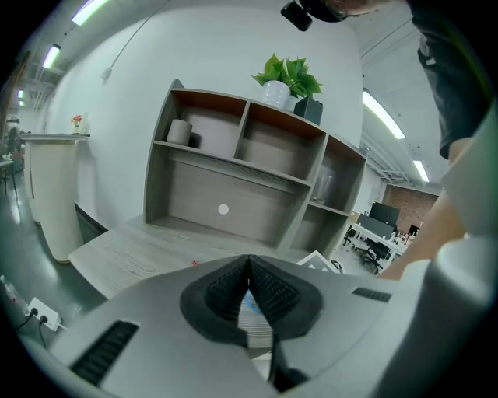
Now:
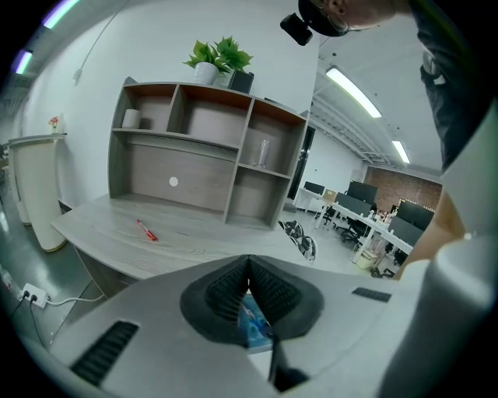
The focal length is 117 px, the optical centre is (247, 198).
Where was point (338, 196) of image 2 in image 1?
[361, 217]
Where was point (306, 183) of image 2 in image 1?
hidden
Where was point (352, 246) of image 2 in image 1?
[371, 268]
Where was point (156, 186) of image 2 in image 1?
[202, 212]
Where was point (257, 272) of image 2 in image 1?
on the gripper
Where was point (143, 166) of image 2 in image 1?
[187, 189]
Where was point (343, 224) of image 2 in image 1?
[362, 245]
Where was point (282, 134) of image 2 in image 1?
[340, 168]
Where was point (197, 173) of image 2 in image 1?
[252, 203]
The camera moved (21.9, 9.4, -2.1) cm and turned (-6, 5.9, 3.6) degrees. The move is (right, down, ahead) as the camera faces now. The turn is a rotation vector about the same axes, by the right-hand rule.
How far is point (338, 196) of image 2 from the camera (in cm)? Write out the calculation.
Same point in image 1: (361, 217)
Lens distortion: too large to triangulate
Depth ≈ 211.5 cm
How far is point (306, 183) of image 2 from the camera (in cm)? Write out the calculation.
Same point in image 1: hidden, so can't triangulate
Depth ≈ 322.7 cm
